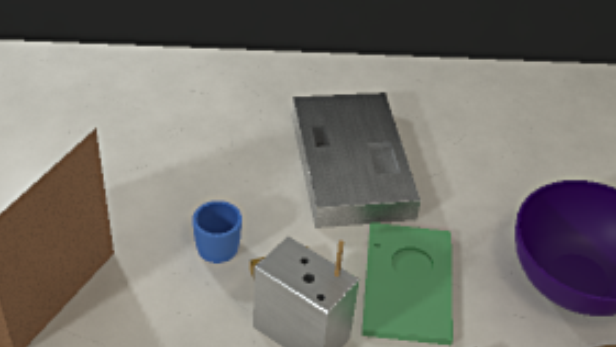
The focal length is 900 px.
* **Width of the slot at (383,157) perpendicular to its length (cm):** 2.4 centimetres
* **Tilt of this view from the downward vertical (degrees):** 45 degrees
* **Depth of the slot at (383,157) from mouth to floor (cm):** 0.7 centimetres
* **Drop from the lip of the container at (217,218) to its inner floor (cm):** 3.7 centimetres
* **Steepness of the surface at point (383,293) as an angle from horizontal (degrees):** 0 degrees
